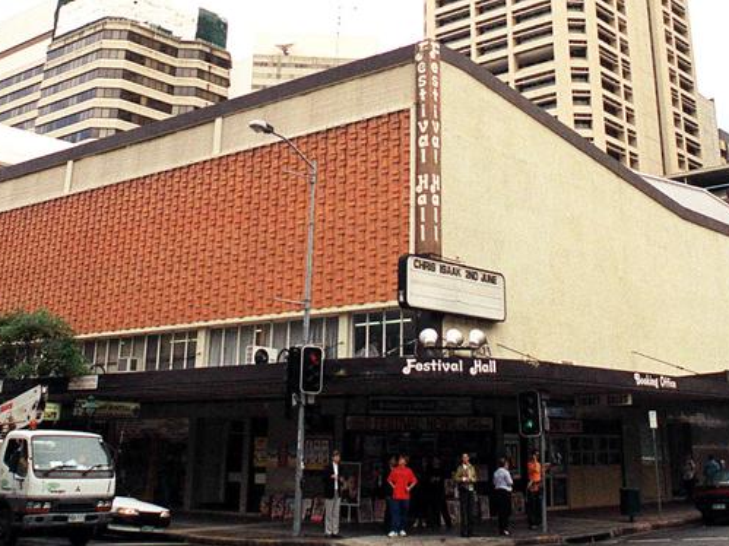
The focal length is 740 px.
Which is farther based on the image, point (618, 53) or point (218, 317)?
point (618, 53)

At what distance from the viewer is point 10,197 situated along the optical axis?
110 ft

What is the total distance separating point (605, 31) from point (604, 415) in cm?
6120

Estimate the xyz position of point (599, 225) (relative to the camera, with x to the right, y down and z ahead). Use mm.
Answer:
(8596, -1732, 27092)

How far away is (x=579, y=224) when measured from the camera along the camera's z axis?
2610cm

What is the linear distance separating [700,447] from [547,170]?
14689 mm

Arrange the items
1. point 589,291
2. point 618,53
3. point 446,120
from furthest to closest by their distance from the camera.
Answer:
point 618,53 → point 589,291 → point 446,120

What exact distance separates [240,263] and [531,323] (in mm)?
9469

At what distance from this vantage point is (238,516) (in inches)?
888

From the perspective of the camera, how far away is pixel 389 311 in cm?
2047

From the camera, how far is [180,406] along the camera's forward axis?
25.3m

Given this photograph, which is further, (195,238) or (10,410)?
(195,238)

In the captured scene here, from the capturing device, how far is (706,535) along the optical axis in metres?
18.0

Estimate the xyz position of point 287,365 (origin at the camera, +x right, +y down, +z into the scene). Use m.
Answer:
(-1.90, 2.27, 18.03)

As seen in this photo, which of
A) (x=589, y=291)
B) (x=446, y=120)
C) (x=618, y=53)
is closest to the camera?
(x=446, y=120)

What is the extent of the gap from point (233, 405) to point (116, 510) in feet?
22.9

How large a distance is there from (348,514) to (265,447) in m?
3.94

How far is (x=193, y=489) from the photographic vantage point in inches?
957

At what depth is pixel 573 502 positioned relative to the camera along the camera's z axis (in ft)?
81.3

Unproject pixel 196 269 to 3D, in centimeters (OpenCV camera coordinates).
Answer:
(-576, -12, 2527)

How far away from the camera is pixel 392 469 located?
1796 cm

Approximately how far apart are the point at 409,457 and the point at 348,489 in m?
1.97

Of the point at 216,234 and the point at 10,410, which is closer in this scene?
the point at 10,410
